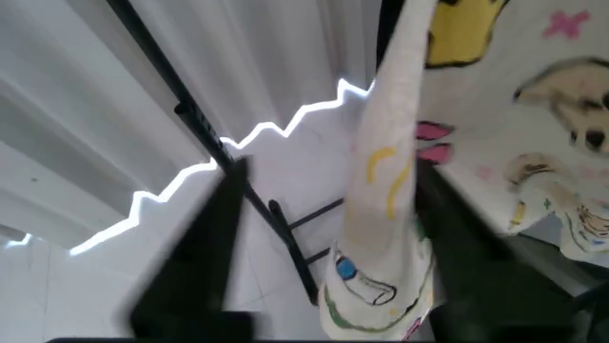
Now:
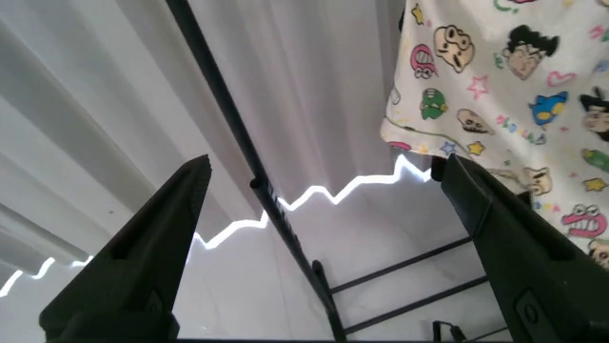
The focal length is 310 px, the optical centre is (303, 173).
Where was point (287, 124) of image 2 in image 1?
[224, 55]
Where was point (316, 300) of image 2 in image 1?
[275, 236]
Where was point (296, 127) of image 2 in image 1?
[234, 58]
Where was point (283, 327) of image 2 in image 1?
[245, 264]
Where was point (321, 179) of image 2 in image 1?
[268, 115]
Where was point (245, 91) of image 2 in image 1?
[168, 17]
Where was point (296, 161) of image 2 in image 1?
[240, 98]
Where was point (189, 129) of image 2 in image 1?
[110, 66]
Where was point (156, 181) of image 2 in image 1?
[84, 132]
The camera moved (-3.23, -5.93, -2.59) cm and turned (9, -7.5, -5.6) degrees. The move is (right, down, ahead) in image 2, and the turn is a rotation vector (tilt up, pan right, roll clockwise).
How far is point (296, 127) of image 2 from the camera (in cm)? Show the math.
Same point in image 1: (234, 58)
Lens distortion: small
Corrected for the turn = (234, 58) rotated by (-9, 7.5, 5.6) degrees = (286, 108)
Shift in y = 108 - 127 = -19 px
Pixels from centre = 108 - 173 = -65 px
Depth = (focal length * move down - pixels from centre * move ahead) / shift = (310 * (-5.93) - (-65) * (-2.59)) / (-19) = (-1838.3 - 168.35) / (-19) = -2006.65 / (-19) = 105.6 cm
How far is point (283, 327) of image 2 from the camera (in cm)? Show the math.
Same point in image 1: (245, 264)
Lens distortion: small
Corrected for the turn = (245, 264) rotated by (-9, 7.5, 5.6) degrees = (273, 313)
Shift in y = 313 - 327 = -14 px
Pixels from centre = 313 - 173 = 140 px
Depth = (focal length * move down - pixels from centre * move ahead) / shift = (310 * (-5.93) - 140 * (-2.59)) / (-14) = (-1838.3 - (-362.6)) / (-14) = -1475.7 / (-14) = 105.4 cm
